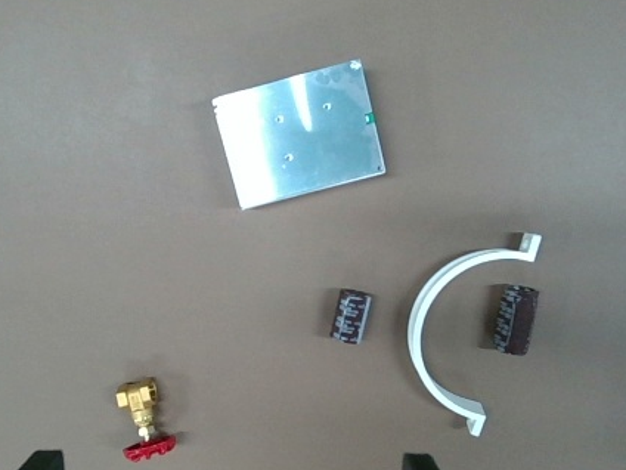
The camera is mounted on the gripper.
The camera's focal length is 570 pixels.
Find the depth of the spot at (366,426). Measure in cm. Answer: 57.4 cm
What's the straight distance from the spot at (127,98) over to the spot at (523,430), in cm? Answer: 50.4 cm
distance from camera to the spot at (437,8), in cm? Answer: 52.8 cm
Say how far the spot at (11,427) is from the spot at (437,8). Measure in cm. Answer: 58.6 cm
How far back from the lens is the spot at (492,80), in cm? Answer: 53.8 cm
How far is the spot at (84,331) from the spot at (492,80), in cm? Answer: 45.6 cm
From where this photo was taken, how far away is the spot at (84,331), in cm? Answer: 55.3 cm
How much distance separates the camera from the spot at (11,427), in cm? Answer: 56.2 cm
